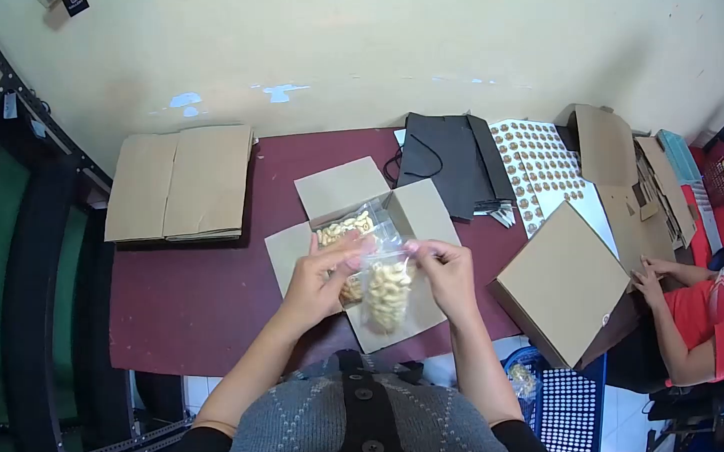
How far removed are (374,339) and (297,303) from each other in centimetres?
27.7

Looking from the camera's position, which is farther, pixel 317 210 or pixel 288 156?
pixel 288 156

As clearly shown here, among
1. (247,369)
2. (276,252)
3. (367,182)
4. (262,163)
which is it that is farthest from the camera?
(262,163)

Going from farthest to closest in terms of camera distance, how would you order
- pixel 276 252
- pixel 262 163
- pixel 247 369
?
pixel 262 163 > pixel 276 252 > pixel 247 369

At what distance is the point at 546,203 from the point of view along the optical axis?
2.595 ft

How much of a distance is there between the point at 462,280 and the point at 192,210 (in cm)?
56.4

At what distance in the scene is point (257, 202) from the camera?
0.753 metres

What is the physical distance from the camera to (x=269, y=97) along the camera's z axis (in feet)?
2.295

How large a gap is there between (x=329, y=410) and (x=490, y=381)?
232 mm

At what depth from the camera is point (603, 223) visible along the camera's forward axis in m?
0.808

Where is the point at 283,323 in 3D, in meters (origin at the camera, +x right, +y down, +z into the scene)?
(-0.093, 0.119, 0.349)

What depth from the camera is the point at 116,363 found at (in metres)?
0.545

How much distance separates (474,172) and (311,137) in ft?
1.559

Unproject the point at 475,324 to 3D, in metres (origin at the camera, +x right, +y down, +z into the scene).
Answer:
(0.147, 0.129, 0.363)

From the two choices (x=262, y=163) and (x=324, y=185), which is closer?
(x=324, y=185)

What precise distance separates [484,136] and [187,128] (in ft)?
2.790

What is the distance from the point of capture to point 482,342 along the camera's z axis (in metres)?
0.363

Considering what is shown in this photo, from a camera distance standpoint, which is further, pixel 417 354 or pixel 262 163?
pixel 262 163

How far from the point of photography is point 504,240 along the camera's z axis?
77.7 centimetres

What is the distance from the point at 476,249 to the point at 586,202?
48.2 cm

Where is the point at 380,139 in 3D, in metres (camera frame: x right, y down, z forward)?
(0.054, -0.254, 0.871)

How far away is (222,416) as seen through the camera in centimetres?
31.9

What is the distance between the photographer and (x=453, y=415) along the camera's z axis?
26.1 cm
